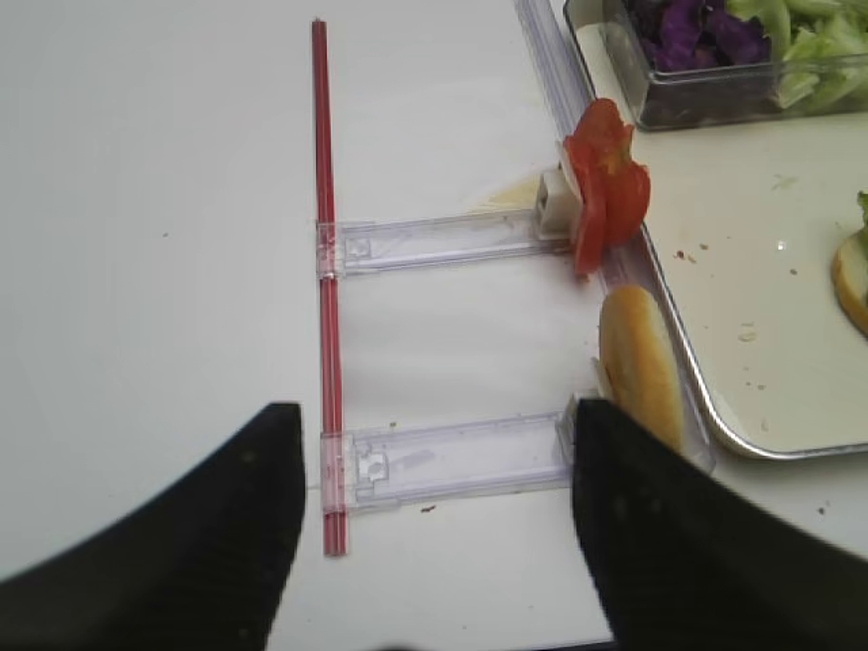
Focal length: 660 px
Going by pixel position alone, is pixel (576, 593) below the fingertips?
yes

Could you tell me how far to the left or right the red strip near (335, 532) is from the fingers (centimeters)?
left: 4.7 cm

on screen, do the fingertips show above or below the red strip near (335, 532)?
above

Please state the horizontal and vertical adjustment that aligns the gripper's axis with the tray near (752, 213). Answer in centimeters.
right: 19.5 cm, down: 3.3 cm

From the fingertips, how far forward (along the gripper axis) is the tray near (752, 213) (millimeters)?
294 mm

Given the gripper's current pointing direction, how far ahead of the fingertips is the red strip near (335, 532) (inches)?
5.9 in

